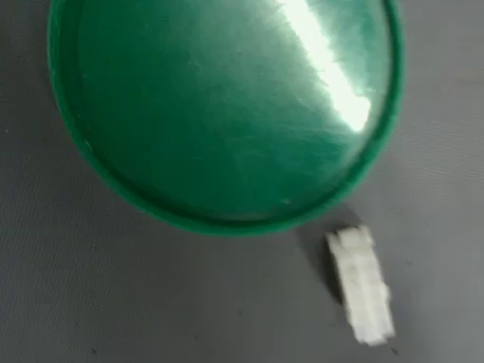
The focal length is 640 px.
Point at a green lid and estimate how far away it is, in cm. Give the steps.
Location: (223, 106)
Endpoints: (62, 118), (394, 118)
Size in the image = 394 − 62 = 332 px
Physical size ≈ 8.5 cm
Depth = focal length × physical size ÷ size in the image = 640 × 8.5 ÷ 332 = 16.4 cm
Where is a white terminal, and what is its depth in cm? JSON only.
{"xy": [359, 284], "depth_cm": 17.1}
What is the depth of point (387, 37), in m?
0.168
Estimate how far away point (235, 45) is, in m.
0.164
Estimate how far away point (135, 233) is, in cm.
17.9
